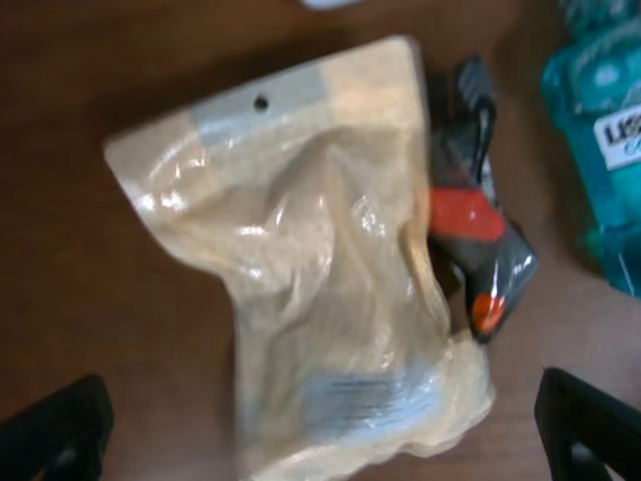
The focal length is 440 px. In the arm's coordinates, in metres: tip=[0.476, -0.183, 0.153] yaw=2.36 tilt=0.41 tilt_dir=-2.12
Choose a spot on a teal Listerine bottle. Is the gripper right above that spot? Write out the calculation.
Teal Listerine bottle: pixel (636, 94)
Spot straight below the gripper: (350, 289)
Gap right in the image ≈ 0.135 m
Gap up in the image ≈ 0.100 m
Image right, in the arm's axes = (cos(yaw), sin(yaw)) = (cos(2.36), sin(2.36)) = (-0.710, 0.704)
Image up, in the arm's axes = (-sin(yaw), cos(yaw)) = (-0.704, -0.710)
Move = gap right * image right + gap up * image up = 0.135 * (-0.710, 0.704) + 0.100 * (-0.704, -0.710) = (-0.166, 0.024) m
Target = tip + move = (0.476, -0.183) + (-0.166, 0.024) = (0.310, -0.159) m
Length of the move = sqrt((-0.166)^2 + 0.024^2) = 0.168 m
Lined up (within 0.02 m)? 0.168 >= 0.02, so no
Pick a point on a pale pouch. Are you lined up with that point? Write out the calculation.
Pale pouch: pixel (274, 178)
Spot straight below the gripper: (350, 289)
Gap right in the image ≈ -0.042 m
Gap up in the image ≈ 0.060 m
Image right, in the arm's axes = (cos(yaw), sin(yaw)) = (cos(2.36), sin(2.36)) = (-0.710, 0.704)
Image up, in the arm's axes = (-sin(yaw), cos(yaw)) = (-0.704, -0.710)
Move = gap right * image right + gap up * image up = -0.042 * (-0.710, 0.704) + 0.060 * (-0.704, -0.710) = (-0.012, -0.072) m
Target = tip + move = (0.476, -0.183) + (-0.012, -0.072) = (0.464, -0.255) m
Length of the move = sqrt((-0.012)^2 + (-0.072)^2) = 0.073 m
Lined up (within 0.02 m)? 0.073 >= 0.02, so no
